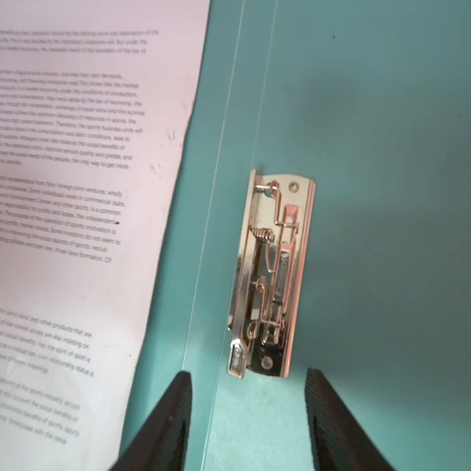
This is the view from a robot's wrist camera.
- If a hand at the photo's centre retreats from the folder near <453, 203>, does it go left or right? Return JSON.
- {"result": "left"}
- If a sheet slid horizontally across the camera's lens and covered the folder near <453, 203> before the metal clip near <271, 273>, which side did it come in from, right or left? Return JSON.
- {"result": "right"}
